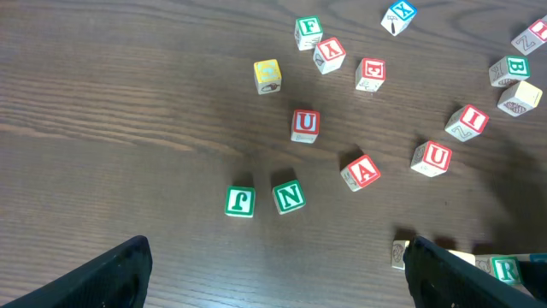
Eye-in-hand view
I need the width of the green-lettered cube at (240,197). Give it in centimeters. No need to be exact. 3 cm
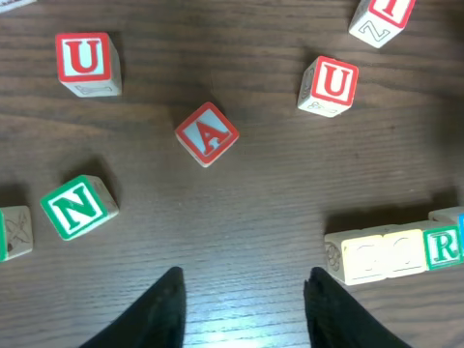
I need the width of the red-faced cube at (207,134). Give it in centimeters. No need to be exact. 3 cm
